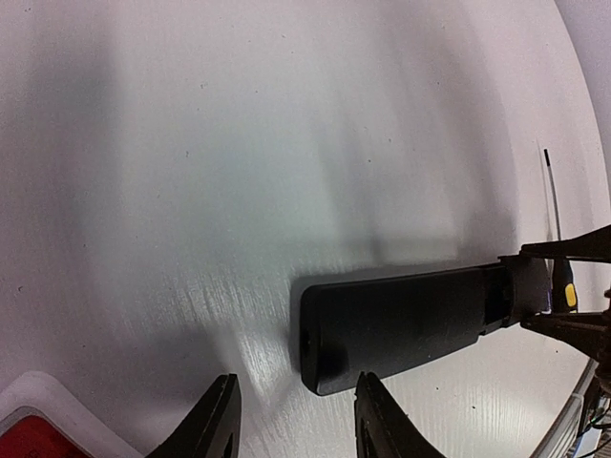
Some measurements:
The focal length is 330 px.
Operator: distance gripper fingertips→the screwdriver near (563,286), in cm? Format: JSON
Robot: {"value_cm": 23.4}
